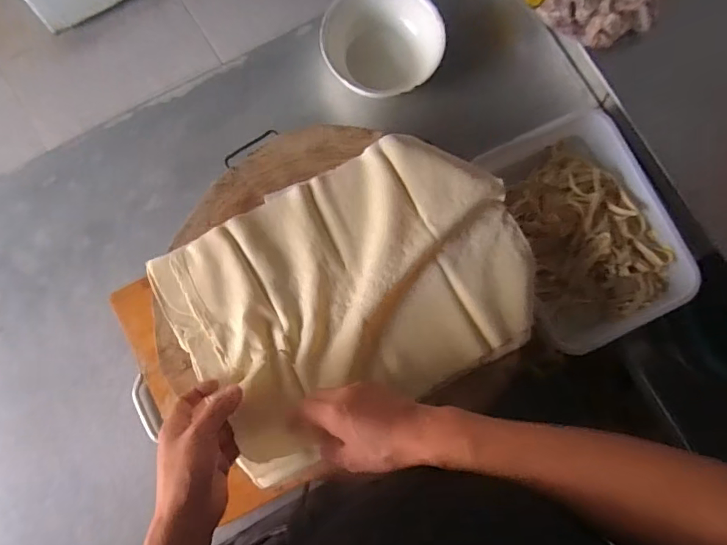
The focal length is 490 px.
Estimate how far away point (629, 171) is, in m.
0.642
